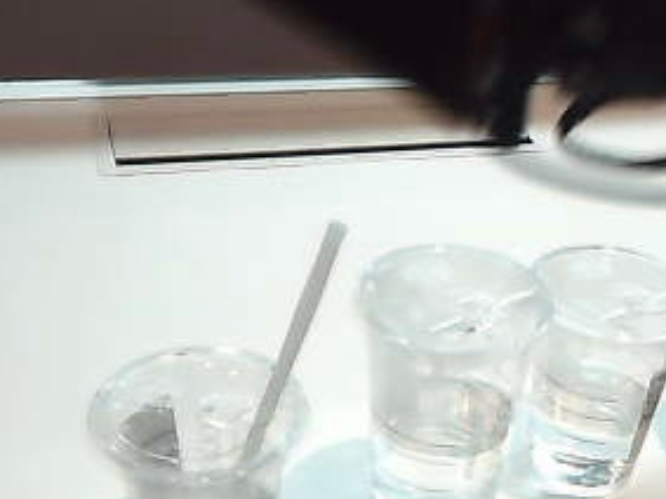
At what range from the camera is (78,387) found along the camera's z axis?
0.675 m

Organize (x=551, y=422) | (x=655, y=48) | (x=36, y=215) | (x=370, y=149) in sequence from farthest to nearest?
(x=370, y=149) → (x=36, y=215) → (x=551, y=422) → (x=655, y=48)

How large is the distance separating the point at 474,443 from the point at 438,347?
6.6 centimetres

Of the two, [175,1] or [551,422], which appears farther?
[175,1]

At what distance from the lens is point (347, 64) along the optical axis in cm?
108.2

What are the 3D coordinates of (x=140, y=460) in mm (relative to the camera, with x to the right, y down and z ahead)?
(-82, 90, 464)

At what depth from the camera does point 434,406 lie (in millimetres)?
492

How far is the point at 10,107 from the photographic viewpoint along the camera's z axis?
101.8 cm

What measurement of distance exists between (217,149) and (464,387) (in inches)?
20.81

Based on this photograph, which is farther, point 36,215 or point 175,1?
point 175,1

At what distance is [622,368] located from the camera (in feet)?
1.758

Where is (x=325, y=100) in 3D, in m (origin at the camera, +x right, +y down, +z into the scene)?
(-0.005, -0.144, 1.070)

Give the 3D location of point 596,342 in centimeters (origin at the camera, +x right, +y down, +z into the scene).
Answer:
(13.4, 4.7, 53.1)

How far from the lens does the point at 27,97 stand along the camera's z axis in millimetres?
1032

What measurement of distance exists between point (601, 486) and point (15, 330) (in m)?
0.389

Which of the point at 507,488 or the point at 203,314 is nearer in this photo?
the point at 507,488

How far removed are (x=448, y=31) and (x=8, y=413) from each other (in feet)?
1.343

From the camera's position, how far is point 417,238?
2.778ft

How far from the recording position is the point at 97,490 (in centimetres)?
59.5

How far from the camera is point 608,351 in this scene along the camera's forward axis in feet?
1.744

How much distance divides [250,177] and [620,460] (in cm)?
45.0

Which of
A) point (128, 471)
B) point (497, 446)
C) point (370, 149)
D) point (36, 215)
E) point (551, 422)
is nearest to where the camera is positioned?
point (128, 471)

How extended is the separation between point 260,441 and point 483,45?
0.701ft
